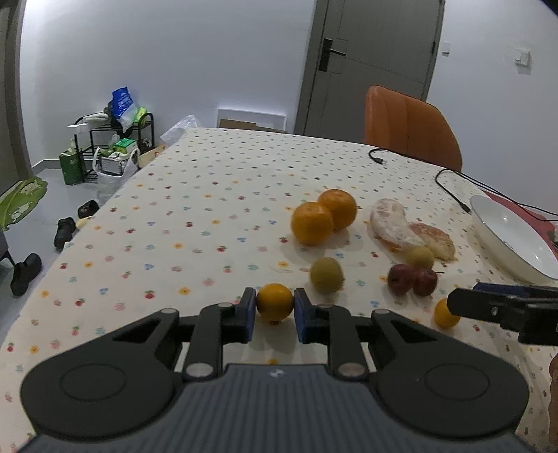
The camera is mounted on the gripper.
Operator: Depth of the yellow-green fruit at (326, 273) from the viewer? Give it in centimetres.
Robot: 18.2 centimetres or so.
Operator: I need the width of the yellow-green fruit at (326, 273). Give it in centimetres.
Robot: 2.4 centimetres, roughly.
